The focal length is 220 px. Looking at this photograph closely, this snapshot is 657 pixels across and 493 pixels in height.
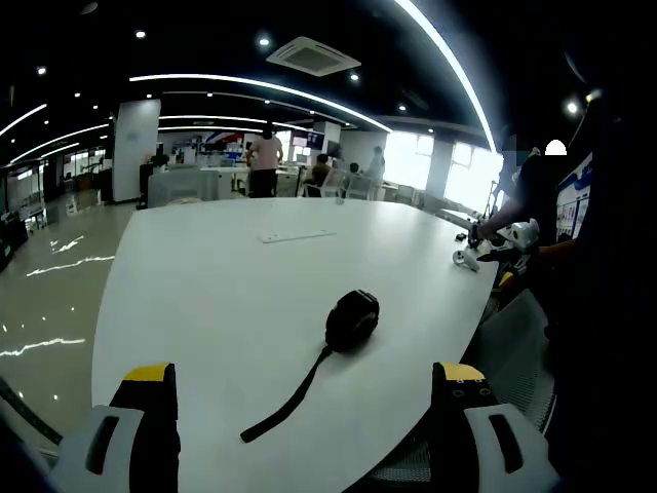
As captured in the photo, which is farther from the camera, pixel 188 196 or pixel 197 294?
pixel 188 196

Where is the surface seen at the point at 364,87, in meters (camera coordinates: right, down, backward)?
(1.038, -3.543, -3.361)

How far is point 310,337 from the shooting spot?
0.332 meters

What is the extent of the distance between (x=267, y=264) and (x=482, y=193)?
5021 millimetres

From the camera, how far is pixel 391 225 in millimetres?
1116

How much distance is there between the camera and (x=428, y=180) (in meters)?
4.512

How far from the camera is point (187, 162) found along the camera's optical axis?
4.394m

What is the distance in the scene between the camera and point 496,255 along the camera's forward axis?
0.435 m

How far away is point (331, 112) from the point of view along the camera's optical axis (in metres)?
5.140

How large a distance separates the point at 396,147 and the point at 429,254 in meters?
5.597

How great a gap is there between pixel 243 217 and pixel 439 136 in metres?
5.367

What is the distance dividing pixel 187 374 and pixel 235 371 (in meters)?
0.068

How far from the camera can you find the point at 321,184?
10.462 feet

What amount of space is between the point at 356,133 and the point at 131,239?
7.134 m

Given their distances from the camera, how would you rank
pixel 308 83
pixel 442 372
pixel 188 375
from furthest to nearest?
1. pixel 308 83
2. pixel 188 375
3. pixel 442 372

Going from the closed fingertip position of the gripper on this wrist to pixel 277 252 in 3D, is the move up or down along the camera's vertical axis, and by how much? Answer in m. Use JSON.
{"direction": "up", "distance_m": 0.080}

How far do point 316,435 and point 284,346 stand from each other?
14.6 centimetres

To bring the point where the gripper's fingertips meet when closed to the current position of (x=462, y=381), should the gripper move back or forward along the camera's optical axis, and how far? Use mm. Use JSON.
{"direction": "back", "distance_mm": 44}

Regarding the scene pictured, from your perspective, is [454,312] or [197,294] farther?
[454,312]

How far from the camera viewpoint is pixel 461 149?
144.98 inches

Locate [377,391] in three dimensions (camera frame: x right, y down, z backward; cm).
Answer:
(8.5, 18.0, -24.9)

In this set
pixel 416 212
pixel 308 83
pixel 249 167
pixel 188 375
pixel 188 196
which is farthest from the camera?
pixel 308 83

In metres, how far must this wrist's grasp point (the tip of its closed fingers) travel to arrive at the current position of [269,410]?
0.161

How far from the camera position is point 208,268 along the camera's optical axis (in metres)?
0.462

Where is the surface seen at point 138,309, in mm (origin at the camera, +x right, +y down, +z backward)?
(-321, 91, -293)

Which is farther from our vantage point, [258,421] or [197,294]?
[197,294]

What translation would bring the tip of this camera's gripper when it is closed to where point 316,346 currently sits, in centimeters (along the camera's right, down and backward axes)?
(0.0, 7.5, -20.1)
